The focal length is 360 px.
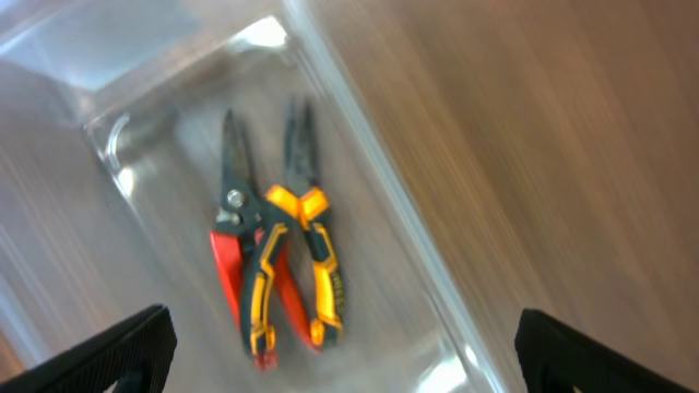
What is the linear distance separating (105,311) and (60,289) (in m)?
0.037

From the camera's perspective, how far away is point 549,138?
0.758 ft

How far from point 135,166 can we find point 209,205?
0.192 ft

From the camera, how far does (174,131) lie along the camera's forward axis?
0.797 ft

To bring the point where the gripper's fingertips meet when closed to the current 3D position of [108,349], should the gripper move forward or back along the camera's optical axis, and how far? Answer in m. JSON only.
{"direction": "back", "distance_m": 0.025}

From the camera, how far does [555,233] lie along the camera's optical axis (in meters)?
0.238

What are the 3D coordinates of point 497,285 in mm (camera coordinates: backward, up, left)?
(-244, -62, -104)

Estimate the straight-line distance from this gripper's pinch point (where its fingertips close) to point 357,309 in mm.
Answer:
163

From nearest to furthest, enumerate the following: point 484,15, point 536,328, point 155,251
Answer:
point 536,328 < point 484,15 < point 155,251

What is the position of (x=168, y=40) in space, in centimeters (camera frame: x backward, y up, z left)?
(-23.6, 10.4, 11.9)

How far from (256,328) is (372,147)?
135 mm

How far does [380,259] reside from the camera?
0.246m

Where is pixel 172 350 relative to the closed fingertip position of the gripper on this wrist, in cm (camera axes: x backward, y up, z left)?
(-0.1, -0.8, 4.7)

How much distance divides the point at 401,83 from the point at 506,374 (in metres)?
0.217

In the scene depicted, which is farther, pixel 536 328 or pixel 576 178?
pixel 576 178

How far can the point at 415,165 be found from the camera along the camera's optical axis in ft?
0.778

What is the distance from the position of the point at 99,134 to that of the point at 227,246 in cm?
12.3

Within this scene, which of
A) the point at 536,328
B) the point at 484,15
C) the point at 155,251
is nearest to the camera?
the point at 536,328

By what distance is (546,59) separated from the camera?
0.739ft

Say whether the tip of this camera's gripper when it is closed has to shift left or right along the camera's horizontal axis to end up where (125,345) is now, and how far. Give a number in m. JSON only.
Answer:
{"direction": "left", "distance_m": 0.047}

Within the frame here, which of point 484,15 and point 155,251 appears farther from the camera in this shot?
point 155,251

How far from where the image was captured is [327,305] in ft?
0.761

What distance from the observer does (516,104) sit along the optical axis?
229 mm

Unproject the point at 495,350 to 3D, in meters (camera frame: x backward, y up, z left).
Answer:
(-0.249, -0.111, -0.106)

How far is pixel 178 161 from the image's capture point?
0.245 meters

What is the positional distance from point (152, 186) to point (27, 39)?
0.354ft

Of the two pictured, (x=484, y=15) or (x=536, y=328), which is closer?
(x=536, y=328)
